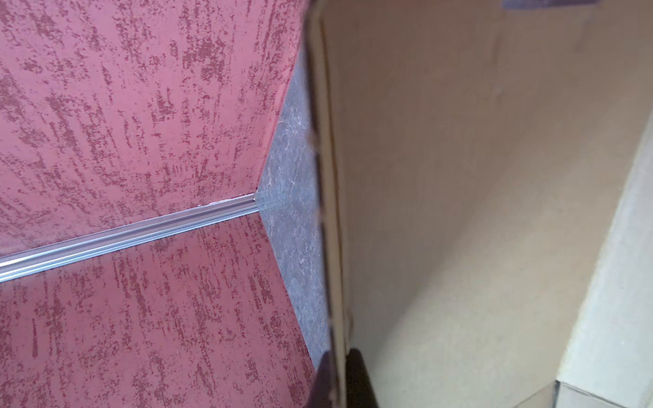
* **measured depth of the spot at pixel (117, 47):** 33.8cm
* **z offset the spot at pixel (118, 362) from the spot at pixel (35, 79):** 28.3cm
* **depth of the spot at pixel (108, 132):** 43.7cm
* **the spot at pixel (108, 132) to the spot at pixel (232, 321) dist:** 43.7cm
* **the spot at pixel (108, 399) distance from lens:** 58.9cm
